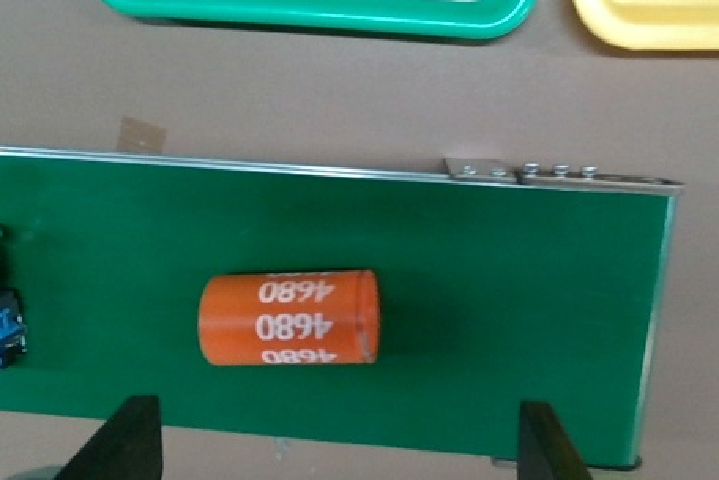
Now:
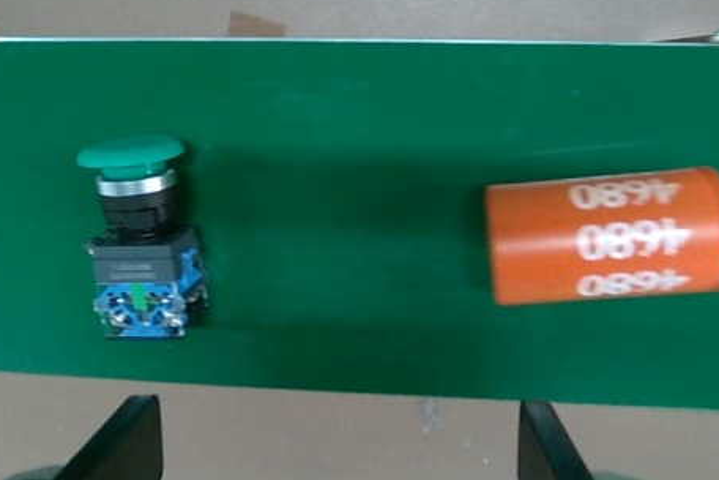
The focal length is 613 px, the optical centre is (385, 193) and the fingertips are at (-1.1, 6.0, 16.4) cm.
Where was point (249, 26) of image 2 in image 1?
[137, 128]
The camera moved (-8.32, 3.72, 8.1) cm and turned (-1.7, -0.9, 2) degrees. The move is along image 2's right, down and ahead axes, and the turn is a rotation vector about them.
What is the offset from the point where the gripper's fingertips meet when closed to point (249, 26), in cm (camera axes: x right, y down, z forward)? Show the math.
In image 1: (137, 128)
Lens distortion: small
Without the rotation = (137, 128) rotated by (1.7, 0.9, -2) degrees = (145, 119)
Shift in x = 145 - 249 = -104 px
Pixels from centre = 145 - 385 = -240 px
Depth = (focal length × move right - pixels from centre × move ahead) / shift = (613 × (-8.32) - (-240) × 8.1) / (-104) = (-5100.16 - (-1944)) / (-104) = -3156.16 / (-104) = 30.3 cm
Right of the camera = (x - centre x) × depth / focal length = (249 - 385) × 30.3 / 613 = -6.7 cm
Down from the camera = (y - centre y) × depth / focal length = (26 - 193) × 30.3 / 613 = -8.3 cm
Offset = (right, down, depth) - fingertips = (-6.7, -8.3, 30.3) - (-1.1, 6.0, 16.4) = (-5.6, -14.3, 13.9) cm
Would the fingertips close on that exact spot? no
